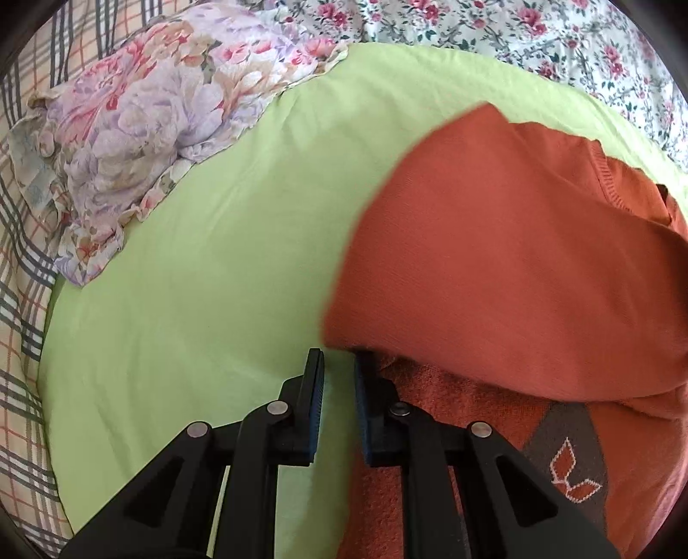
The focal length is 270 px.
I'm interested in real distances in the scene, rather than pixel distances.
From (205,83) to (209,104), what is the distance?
2.7 cm

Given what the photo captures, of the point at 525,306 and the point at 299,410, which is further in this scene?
the point at 525,306

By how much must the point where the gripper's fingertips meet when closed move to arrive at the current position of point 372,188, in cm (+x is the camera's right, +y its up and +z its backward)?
(2.2, 9.9, -3.2)

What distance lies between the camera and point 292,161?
0.190m

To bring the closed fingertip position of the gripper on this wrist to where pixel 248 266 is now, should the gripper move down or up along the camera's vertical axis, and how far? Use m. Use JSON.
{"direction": "up", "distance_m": 0.047}

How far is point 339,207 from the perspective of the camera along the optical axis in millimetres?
160

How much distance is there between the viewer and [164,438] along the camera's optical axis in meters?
0.103

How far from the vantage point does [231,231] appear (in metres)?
0.167

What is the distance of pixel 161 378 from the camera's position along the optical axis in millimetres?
121

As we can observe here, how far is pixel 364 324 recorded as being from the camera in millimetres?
100

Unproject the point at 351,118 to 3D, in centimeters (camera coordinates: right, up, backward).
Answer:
(1.0, 15.0, -20.0)

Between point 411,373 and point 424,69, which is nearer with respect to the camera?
point 411,373

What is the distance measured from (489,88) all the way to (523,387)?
29.0 centimetres

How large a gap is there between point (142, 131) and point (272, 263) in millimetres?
201

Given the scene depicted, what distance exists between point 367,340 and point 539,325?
3.28 inches

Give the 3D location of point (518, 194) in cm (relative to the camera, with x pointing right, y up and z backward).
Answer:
(10.6, 5.6, -12.4)

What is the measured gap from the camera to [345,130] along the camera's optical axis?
194 mm

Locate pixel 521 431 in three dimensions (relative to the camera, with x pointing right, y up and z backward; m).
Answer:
(0.082, -0.065, -0.085)

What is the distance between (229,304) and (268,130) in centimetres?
18.2

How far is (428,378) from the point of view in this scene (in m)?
0.104

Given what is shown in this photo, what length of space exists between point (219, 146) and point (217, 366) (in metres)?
0.225

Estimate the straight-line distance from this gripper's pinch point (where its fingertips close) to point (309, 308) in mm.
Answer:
29

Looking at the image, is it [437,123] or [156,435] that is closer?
[156,435]

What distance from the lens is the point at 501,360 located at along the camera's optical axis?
9.3 cm

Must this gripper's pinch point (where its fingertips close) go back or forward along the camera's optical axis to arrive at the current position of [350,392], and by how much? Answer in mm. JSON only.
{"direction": "back", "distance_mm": 20}

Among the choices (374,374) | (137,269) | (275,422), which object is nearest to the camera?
(275,422)

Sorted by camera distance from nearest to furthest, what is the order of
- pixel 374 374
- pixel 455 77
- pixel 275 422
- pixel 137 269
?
1. pixel 275 422
2. pixel 374 374
3. pixel 137 269
4. pixel 455 77
